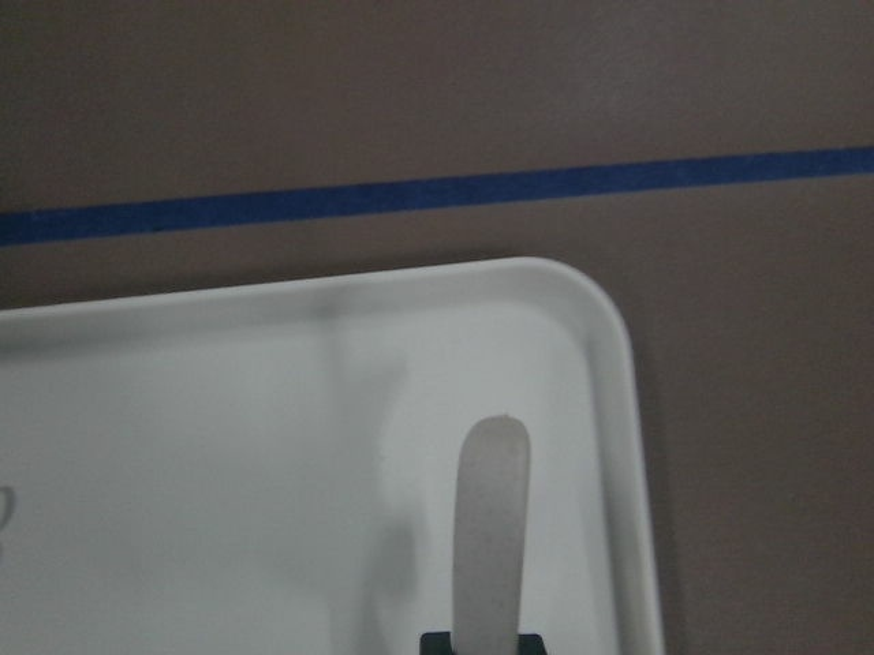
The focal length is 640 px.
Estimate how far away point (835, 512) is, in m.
0.213
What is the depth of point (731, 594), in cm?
20.6
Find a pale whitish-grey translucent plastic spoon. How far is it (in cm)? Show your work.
Location: (496, 450)
Opposite edges: (454, 533), (523, 538)
Apparent size = √((523 − 454)² + (538 − 533)²) = 69 px
Real size ≈ 1.2 cm
Depth = focal length × real size ÷ apparent size = 640 × 1.2 ÷ 69 = 11.1 cm
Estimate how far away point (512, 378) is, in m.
0.203
